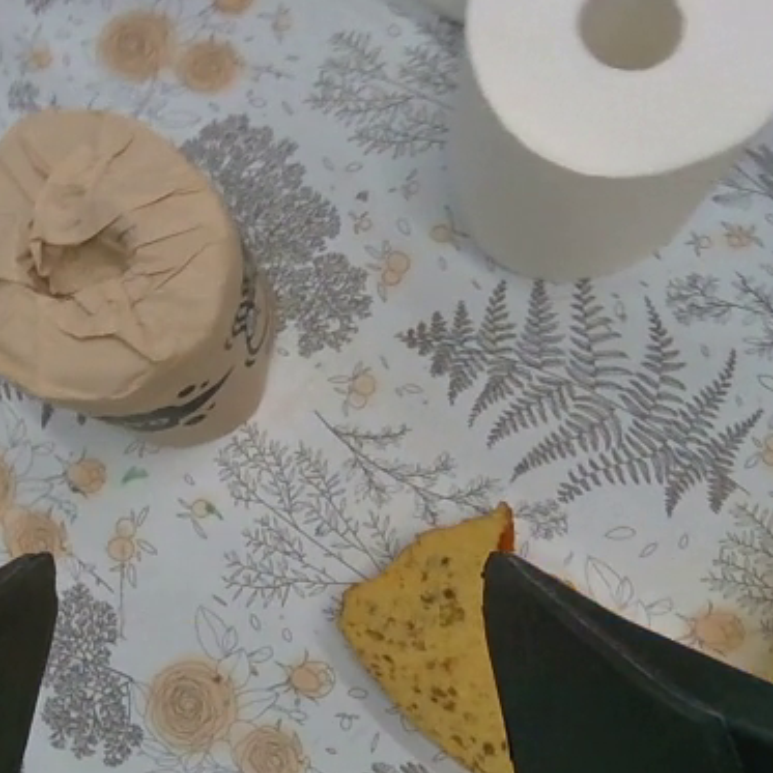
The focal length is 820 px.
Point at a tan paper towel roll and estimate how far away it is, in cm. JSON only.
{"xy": [100, 282], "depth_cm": 27.0}
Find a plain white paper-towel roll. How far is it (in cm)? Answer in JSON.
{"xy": [620, 79], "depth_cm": 27.2}
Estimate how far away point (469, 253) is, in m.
0.375
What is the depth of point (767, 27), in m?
0.268
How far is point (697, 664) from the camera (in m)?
0.093
